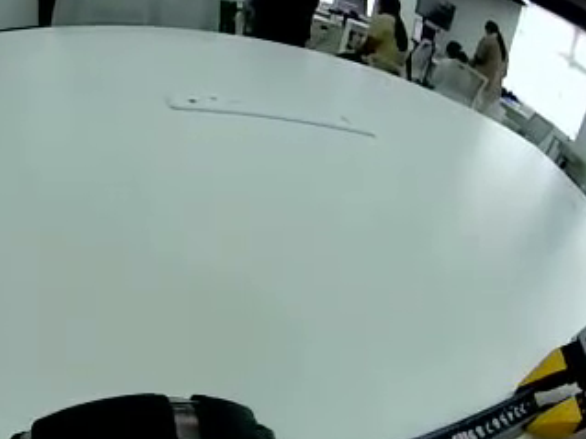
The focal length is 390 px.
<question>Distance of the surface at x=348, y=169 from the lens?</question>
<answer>42.5 centimeters</answer>
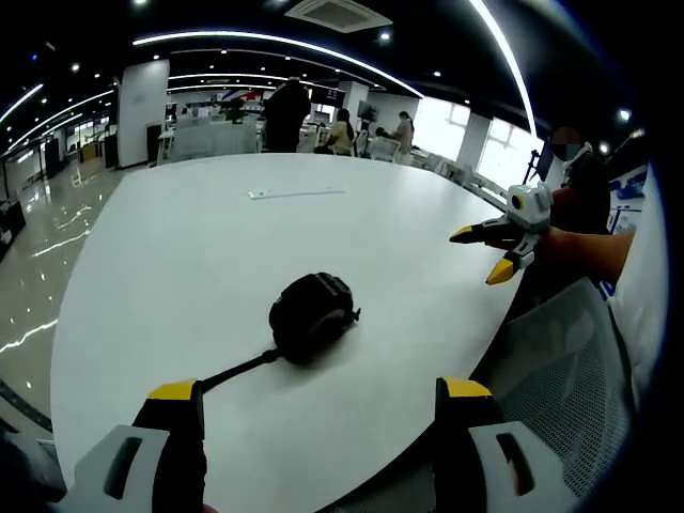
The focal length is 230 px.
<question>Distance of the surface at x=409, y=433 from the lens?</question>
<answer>17.9 centimeters</answer>
